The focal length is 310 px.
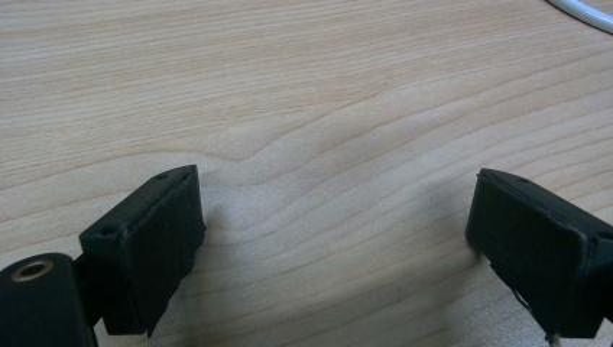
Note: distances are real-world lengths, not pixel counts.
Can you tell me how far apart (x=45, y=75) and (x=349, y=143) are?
0.17m

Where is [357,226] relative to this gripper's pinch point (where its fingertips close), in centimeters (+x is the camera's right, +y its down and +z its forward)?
(1.4, 1.6, 2.9)

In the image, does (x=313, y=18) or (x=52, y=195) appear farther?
(x=313, y=18)

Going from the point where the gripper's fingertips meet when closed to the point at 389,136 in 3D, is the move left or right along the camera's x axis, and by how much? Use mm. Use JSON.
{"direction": "right", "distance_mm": 33}

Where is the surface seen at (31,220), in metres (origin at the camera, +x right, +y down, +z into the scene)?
(-0.120, 0.020, 0.136)

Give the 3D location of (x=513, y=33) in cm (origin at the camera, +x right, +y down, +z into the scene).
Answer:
(13.1, -8.8, 19.7)

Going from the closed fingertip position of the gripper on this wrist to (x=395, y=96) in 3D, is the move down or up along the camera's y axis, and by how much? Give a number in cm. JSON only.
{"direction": "up", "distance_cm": 5.0}

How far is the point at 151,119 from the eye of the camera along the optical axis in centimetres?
15.9

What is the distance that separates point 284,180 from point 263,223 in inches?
0.90

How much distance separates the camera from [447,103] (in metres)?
0.17

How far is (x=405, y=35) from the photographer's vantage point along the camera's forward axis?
19.1 centimetres

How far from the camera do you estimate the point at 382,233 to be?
0.14 meters

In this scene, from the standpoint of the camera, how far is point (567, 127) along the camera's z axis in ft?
0.56

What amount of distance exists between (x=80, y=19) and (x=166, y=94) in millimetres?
80

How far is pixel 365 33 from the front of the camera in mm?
190

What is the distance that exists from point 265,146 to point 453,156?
0.10 meters

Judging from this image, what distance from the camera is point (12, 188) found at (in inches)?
5.54

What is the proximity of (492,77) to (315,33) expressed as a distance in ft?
0.35

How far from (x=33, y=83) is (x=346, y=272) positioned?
187 mm

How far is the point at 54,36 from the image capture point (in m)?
0.18

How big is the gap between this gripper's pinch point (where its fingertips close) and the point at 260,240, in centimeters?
4.5

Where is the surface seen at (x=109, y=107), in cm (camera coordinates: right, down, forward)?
(-10.2, -3.4, 16.1)

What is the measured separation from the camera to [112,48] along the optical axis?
177 millimetres
